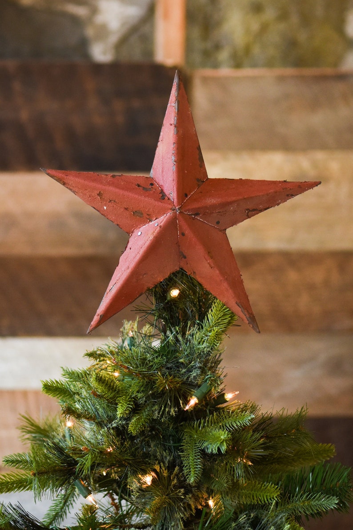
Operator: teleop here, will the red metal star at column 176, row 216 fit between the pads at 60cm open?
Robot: Yes
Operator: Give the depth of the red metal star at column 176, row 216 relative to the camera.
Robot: The red metal star at column 176, row 216 sits about 24.1in away.
